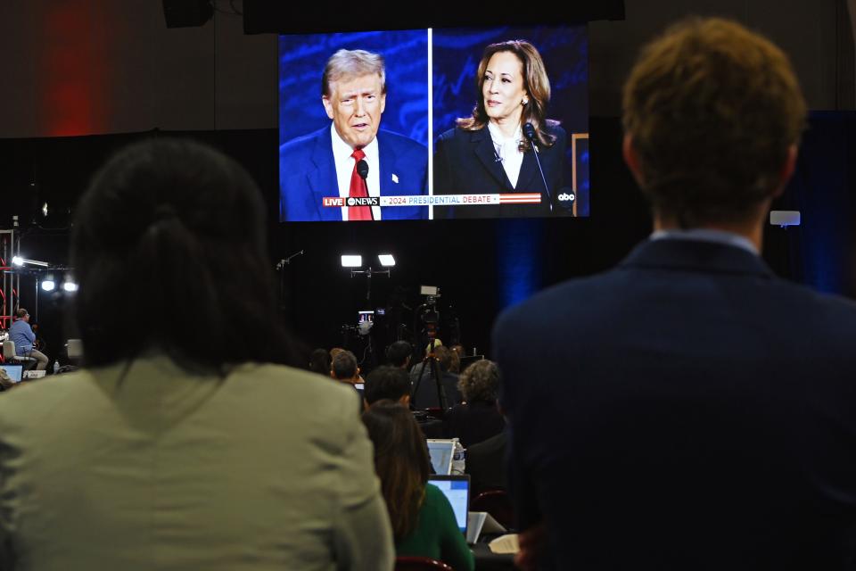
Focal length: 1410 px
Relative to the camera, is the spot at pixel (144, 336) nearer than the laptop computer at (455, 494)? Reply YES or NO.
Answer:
YES
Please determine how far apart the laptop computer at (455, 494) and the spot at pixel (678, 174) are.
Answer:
1.8 m
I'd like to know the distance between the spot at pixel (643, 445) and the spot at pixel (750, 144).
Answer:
0.8 m
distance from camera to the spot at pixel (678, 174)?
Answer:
3.5 m
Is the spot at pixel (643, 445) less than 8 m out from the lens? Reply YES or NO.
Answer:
YES
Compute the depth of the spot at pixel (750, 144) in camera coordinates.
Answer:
3.5 m
